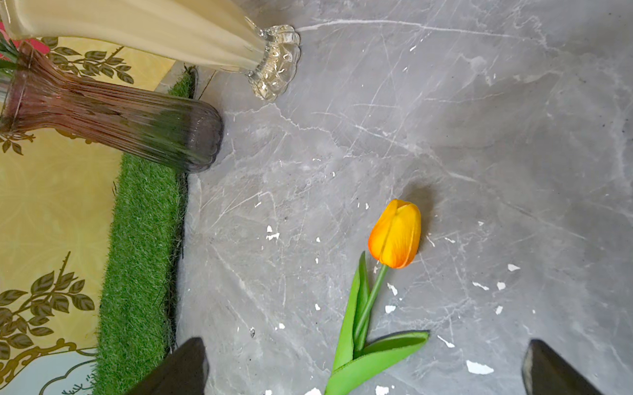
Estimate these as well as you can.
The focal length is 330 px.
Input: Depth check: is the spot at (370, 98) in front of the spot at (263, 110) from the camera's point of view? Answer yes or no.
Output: Yes.
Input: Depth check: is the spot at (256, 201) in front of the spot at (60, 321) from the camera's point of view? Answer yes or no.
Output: Yes.
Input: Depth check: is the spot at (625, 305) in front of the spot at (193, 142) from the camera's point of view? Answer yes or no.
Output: Yes.
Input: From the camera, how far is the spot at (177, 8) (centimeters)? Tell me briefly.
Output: Roughly 29.8 centimetres.
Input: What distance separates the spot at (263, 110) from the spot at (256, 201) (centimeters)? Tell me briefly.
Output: ~10.8 centimetres
